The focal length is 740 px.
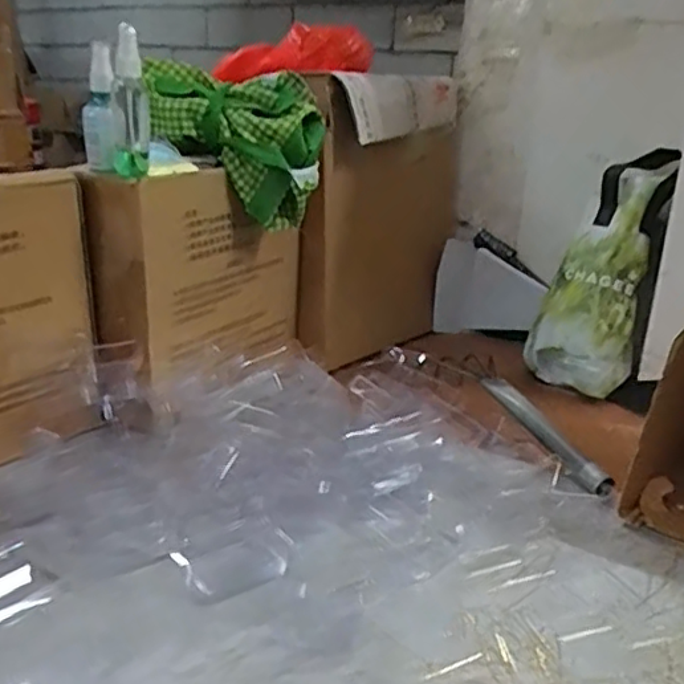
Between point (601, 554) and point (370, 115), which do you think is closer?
point (601, 554)

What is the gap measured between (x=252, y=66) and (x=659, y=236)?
0.556 meters

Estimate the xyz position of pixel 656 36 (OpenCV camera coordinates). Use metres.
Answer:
(0.420, -0.407, 0.994)

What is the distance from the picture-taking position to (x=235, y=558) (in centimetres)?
60.5

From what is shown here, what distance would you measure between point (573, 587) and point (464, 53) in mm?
853

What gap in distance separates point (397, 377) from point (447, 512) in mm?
295

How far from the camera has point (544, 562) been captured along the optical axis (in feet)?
2.043

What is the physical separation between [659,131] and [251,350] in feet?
2.092

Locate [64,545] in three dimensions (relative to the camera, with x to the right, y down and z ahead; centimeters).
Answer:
(-23.5, 17.2, 62.2)

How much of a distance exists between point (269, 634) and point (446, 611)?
13.5 centimetres

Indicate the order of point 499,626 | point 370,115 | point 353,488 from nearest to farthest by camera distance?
point 499,626 → point 353,488 → point 370,115

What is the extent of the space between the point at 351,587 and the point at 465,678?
0.117 meters

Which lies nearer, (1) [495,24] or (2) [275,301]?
(2) [275,301]

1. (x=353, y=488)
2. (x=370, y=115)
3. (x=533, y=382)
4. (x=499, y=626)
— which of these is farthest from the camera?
(x=533, y=382)

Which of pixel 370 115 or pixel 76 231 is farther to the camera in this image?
pixel 370 115

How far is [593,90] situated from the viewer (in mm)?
1060

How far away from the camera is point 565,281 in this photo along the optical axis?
0.978m

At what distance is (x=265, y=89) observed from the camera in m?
0.842

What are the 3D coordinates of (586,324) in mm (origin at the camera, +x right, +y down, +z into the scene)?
(315, -23, 953)

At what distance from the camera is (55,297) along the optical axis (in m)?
0.756

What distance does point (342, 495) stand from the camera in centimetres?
68.9

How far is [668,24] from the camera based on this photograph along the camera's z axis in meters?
0.981

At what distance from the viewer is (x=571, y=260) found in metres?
0.990
